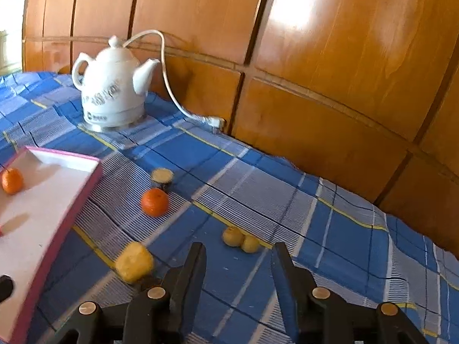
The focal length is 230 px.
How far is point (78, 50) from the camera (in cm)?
62.0
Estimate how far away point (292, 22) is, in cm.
35.6
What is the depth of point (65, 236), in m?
0.233
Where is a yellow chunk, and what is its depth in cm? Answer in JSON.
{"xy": [134, 262], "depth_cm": 22.3}
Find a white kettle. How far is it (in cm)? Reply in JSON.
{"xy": [115, 87], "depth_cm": 38.3}
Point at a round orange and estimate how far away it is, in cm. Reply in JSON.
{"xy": [155, 201], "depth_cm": 29.3}
